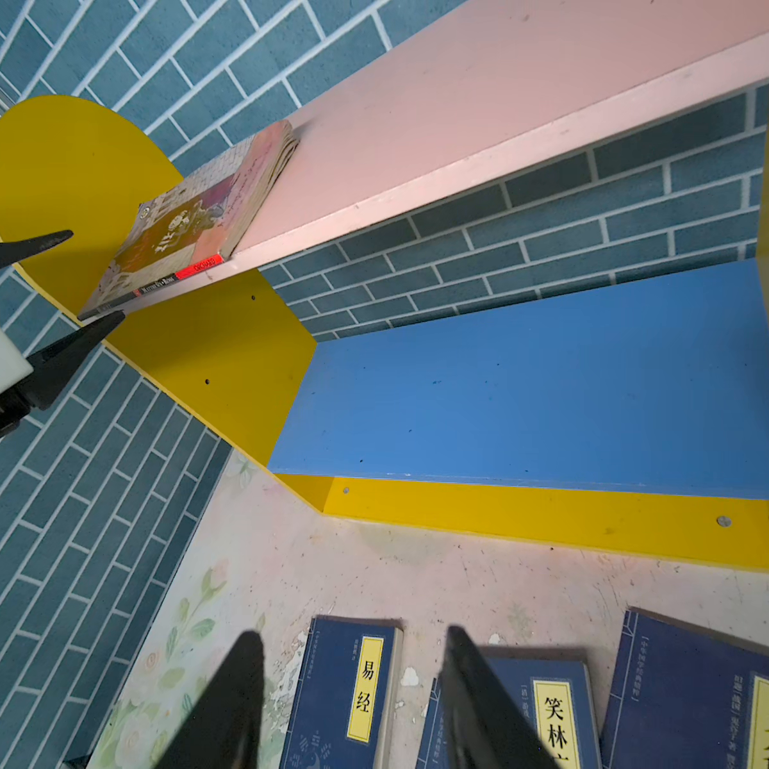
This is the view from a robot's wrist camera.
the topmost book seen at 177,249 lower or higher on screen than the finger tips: Higher.
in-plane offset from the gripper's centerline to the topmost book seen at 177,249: 119mm left, 38mm up.
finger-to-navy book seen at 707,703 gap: 403mm.
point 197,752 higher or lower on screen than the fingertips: Lower.
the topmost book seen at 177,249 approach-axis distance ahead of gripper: 258mm.
